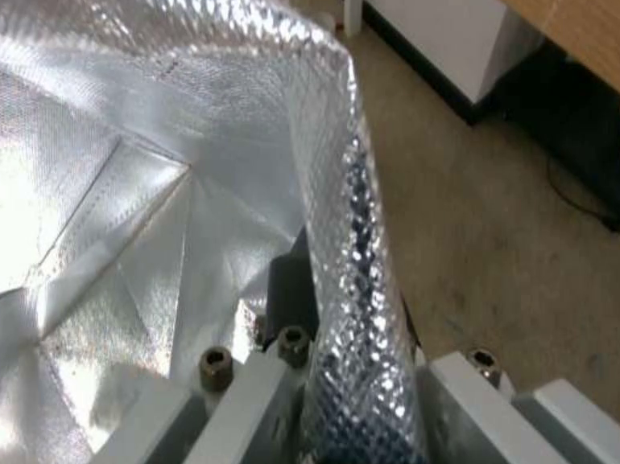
Estimate depth: the spot at x=470, y=136.
a: 2232 mm b: 1050 mm
b
which one closer to camera, the spot at x=455, y=64 or the spot at x=564, y=268?
a: the spot at x=455, y=64 b: the spot at x=564, y=268
b
Compute the depth of the spot at x=449, y=218 in camera coordinates.
a: 948 mm b: 1972 mm c: 456 mm d: 4101 mm
a
Nearer to camera: the spot at x=430, y=8, or the spot at x=564, y=268?
a: the spot at x=564, y=268 b: the spot at x=430, y=8
a
Quick one: depth of the spot at x=460, y=314?
a: 375 mm b: 250 mm c: 844 mm d: 563 mm
c
